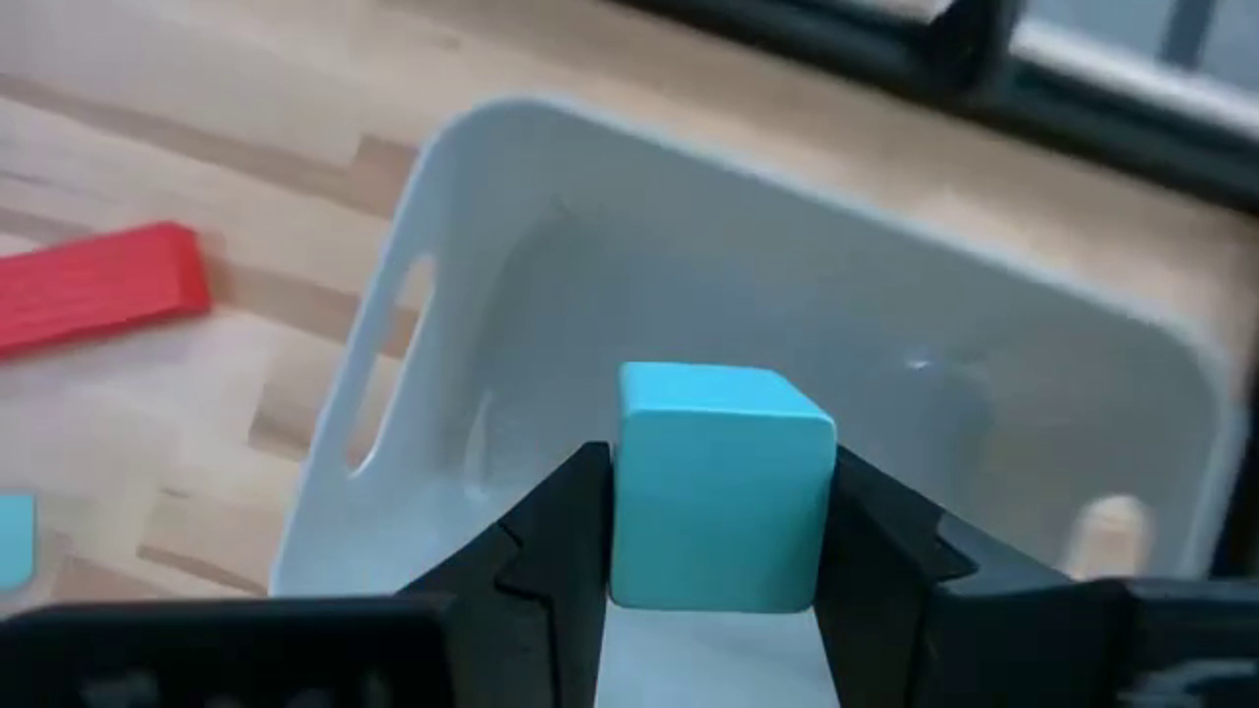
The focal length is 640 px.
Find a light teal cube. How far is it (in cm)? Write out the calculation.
Position in the image: (728, 435)
Edges: (614, 484), (828, 493)
Size in pixels = sqrt((828 - 614)^2 + (493 - 484)^2) = 214 px
Real size ≈ 2.9 cm
Distance from the camera = focal length * real size / size in pixels = 640 * 2.9 / 214 = 8.7 cm
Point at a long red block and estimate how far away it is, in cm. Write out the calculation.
Position in the image: (107, 284)
Edges: (86, 240), (107, 336)
Size in pixels = sqrt((107 - 86)^2 + (336 - 240)^2) = 98 px
Real size ≈ 3.1 cm
Distance from the camera = focal length * real size / size in pixels = 640 * 3.1 / 98 = 20.2 cm
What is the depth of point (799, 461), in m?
0.088
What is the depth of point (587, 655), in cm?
8.0
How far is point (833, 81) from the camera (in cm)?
22.5
